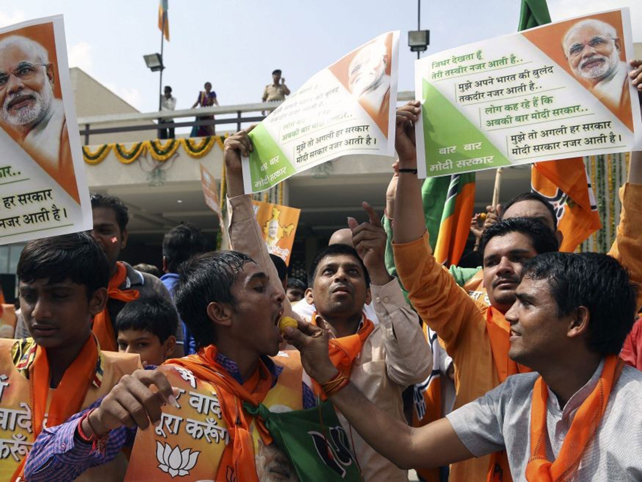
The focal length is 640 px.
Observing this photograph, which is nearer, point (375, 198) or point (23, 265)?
point (23, 265)

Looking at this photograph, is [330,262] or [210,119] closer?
[330,262]

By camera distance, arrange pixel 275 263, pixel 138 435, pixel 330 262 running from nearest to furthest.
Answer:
pixel 138 435 → pixel 330 262 → pixel 275 263

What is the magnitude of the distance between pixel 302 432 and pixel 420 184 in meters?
0.96

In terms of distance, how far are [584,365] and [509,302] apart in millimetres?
537

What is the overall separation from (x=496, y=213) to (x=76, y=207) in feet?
7.39

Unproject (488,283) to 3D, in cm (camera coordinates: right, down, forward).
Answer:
(59, 15, 224)

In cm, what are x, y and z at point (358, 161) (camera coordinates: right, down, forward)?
(62, -130, 1046)

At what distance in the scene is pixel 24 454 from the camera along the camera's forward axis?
5.46ft

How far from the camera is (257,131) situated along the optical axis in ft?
7.80

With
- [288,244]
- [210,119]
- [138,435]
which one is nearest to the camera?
[138,435]

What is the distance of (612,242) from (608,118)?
840 centimetres

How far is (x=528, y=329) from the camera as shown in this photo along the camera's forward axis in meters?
1.65

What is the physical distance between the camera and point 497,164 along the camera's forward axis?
2018 mm

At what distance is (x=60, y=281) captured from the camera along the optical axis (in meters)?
1.84

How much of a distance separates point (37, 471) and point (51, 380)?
14.4 inches

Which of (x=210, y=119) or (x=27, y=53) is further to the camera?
(x=210, y=119)

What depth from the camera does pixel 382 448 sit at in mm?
1803

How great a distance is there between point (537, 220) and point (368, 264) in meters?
0.82

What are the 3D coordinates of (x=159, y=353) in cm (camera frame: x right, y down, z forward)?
(-75, 52, 295)

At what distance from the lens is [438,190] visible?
3672mm

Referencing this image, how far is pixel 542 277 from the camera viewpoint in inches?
66.5

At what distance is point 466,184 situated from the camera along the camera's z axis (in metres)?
3.63
